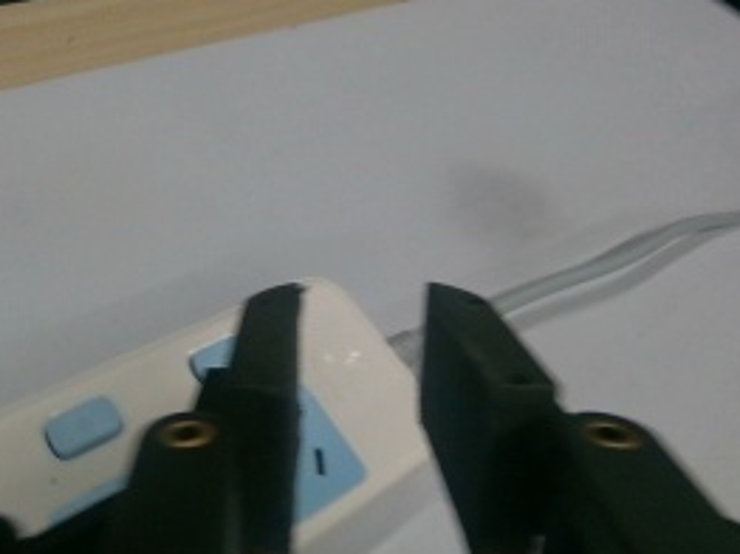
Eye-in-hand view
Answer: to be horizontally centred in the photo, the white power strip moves right.
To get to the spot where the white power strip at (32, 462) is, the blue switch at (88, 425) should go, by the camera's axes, 1.1 cm left, 0.8 cm down and 0.7 cm back.
